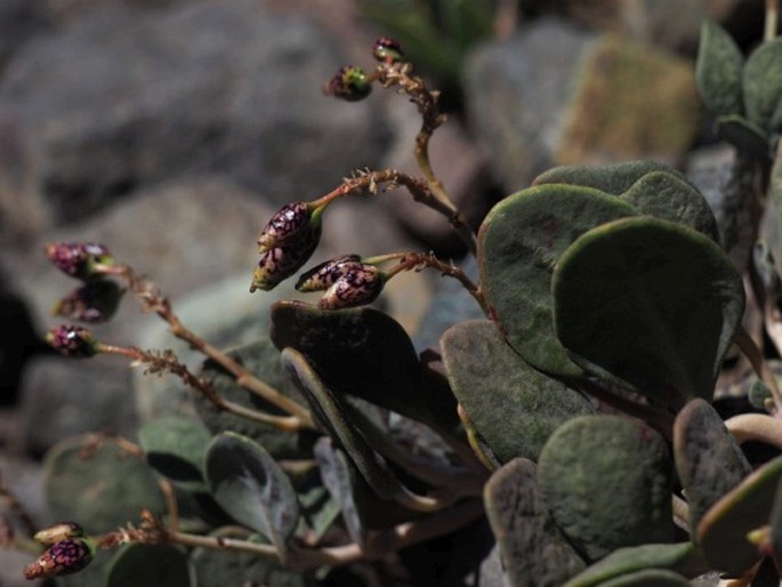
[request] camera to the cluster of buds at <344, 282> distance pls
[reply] About 24.5 centimetres
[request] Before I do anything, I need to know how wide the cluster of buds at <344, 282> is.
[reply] About 0.7 centimetres
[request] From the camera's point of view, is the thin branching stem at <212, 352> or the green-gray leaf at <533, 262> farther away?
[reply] The thin branching stem
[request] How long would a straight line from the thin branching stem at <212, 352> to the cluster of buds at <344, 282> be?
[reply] About 5.1 centimetres
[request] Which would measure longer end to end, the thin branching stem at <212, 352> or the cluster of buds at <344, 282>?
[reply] The thin branching stem
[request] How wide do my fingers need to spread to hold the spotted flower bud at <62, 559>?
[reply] About 0.4 centimetres
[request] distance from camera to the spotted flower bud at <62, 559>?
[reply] About 25.4 centimetres
